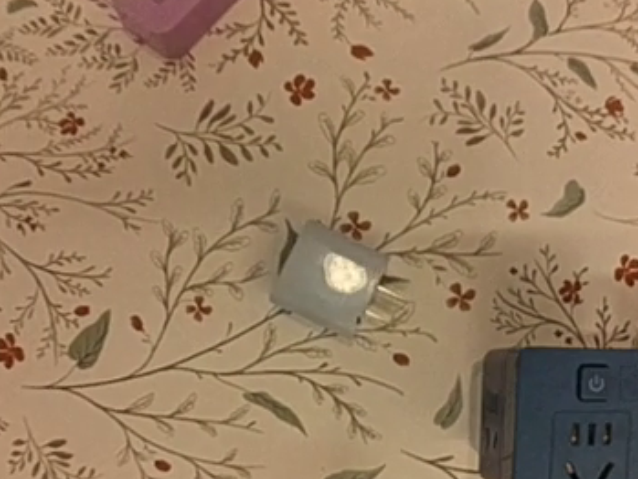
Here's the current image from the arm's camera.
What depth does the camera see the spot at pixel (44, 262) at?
31.0 centimeters
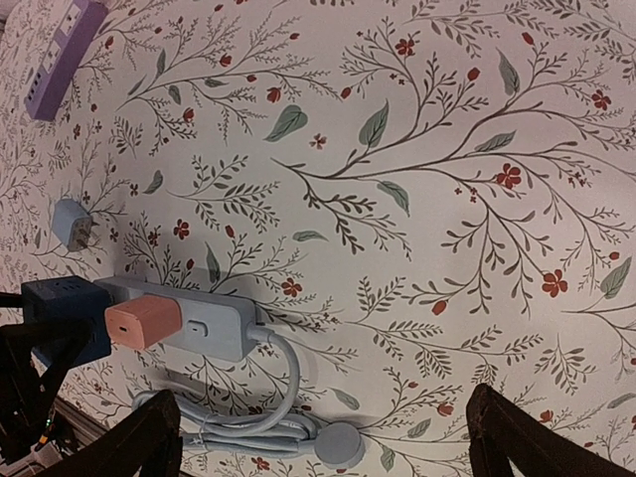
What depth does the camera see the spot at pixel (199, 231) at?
25.7 centimeters
